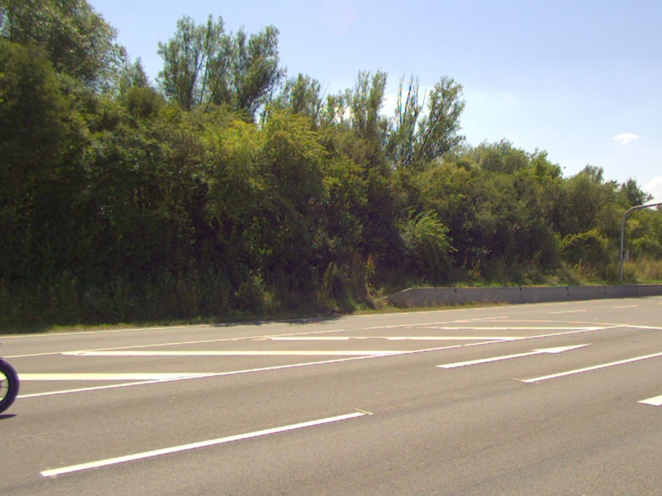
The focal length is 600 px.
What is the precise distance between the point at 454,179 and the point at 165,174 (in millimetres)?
18134

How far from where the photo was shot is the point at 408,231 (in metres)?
27.9

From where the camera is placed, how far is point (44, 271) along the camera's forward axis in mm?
18309

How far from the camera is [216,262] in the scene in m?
22.0

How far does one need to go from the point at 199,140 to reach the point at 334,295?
7584 millimetres

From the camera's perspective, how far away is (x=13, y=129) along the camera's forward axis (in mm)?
17490

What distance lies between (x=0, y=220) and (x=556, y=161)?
44365 millimetres

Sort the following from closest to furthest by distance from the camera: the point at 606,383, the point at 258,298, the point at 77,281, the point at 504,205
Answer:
the point at 606,383 → the point at 77,281 → the point at 258,298 → the point at 504,205

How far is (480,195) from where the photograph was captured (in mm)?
34443

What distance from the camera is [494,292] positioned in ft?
96.5

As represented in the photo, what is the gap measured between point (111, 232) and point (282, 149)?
21.2 feet

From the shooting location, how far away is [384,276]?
27.0 metres

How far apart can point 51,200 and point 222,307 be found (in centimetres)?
614

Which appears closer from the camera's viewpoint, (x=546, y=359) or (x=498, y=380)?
(x=498, y=380)

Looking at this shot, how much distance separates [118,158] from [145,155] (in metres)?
0.88

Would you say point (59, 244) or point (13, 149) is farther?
point (59, 244)

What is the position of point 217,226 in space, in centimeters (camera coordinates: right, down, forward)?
(-419, -76, 2295)

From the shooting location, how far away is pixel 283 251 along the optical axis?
2350 cm

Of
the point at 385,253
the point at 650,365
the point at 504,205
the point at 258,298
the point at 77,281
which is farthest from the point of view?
the point at 504,205

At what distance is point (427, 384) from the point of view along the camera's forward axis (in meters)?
7.75

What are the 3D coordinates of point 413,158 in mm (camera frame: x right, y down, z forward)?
(5484, -5617, 39429)

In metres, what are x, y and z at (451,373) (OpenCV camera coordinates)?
(1.74, 1.73, 8.48)
